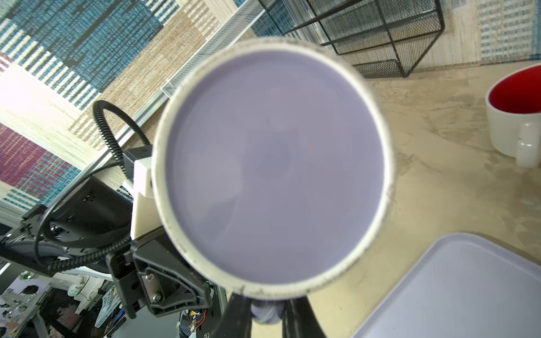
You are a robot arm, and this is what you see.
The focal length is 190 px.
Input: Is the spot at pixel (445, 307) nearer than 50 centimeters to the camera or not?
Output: Yep.
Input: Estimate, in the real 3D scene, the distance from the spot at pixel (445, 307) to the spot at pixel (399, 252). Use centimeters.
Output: 7.2 centimeters.
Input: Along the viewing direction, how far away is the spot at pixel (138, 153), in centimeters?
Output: 18.6 centimeters.
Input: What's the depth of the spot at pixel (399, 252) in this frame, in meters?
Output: 0.284 meters.
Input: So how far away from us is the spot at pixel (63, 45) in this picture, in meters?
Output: 0.489 meters.
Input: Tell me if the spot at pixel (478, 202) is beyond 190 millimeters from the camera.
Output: Yep.
